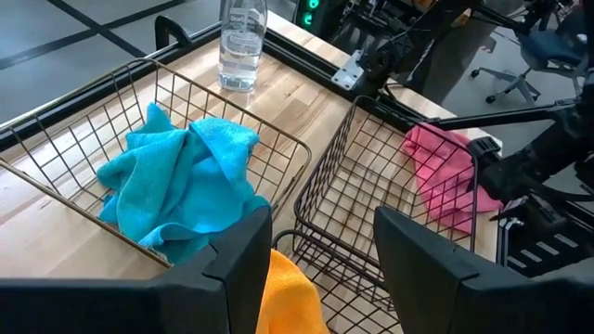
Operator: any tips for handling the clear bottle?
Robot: Grip it gently around the middle and keep it upright so it doesn't get crushed or tip over.
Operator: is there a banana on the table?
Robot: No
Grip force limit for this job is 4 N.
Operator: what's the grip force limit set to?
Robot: 4 N
Operator: Is the orange towel located at column 290, row 298 positioned less than 10 in from the arm's fingertips? Answer in JSON.
Robot: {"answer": true}
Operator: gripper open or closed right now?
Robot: Open
